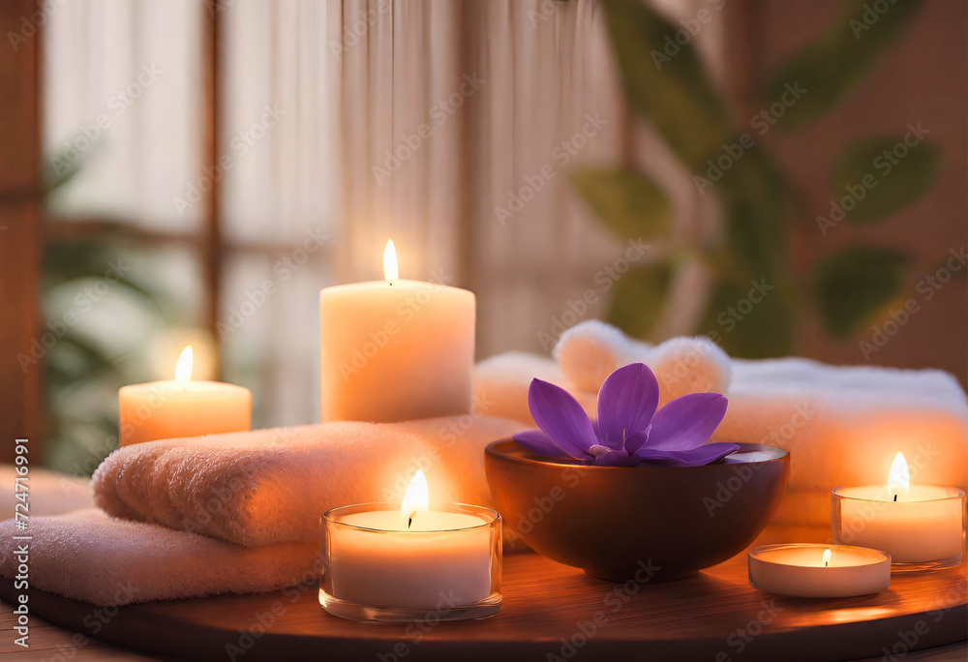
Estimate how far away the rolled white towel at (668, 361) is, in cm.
106.8
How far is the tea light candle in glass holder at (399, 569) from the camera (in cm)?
89.9
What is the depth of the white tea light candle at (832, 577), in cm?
92.8
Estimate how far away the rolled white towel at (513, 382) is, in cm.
111.6
